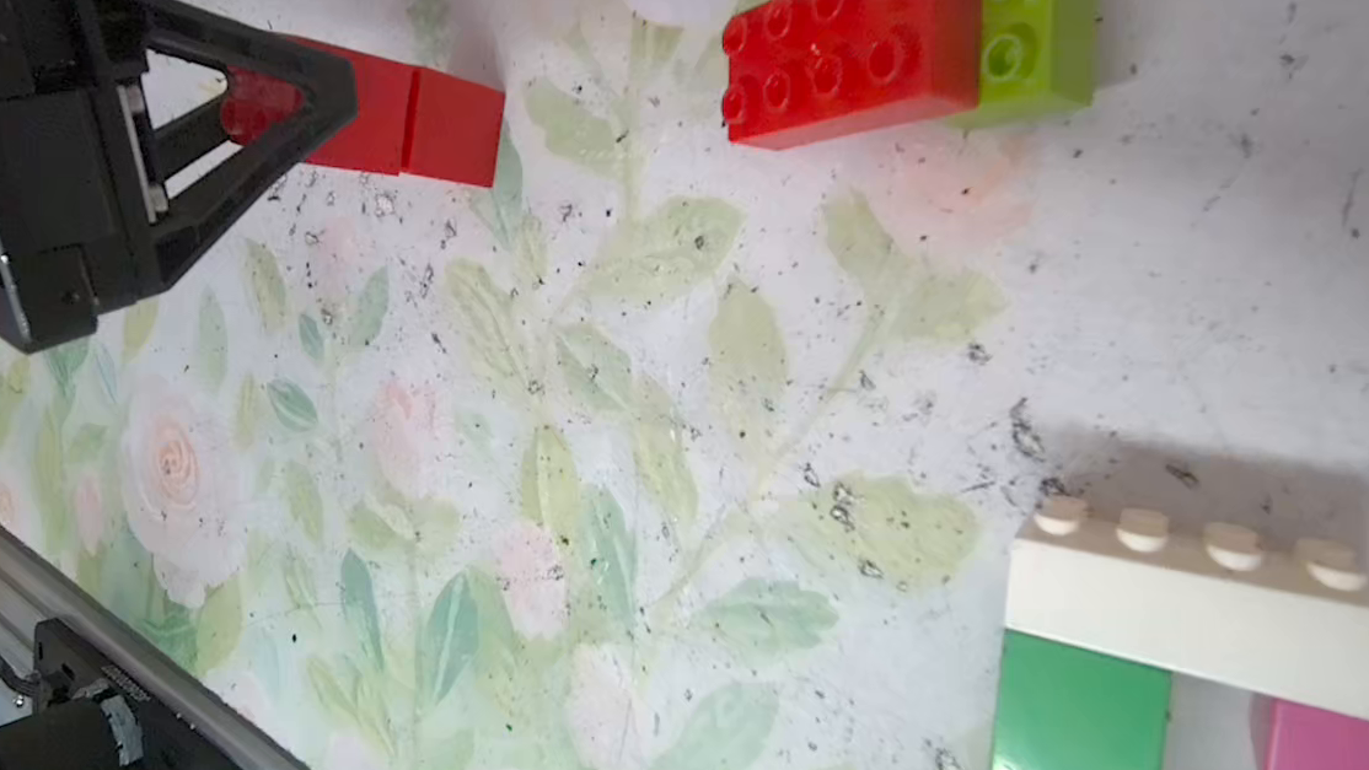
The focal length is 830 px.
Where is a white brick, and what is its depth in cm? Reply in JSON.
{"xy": [1157, 592], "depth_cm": 16.4}
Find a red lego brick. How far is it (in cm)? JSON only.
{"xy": [854, 55], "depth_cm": 19.1}
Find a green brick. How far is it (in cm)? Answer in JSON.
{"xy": [1083, 705], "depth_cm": 17.3}
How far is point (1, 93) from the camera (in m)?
0.149
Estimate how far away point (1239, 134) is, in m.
0.179
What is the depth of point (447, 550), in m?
0.318
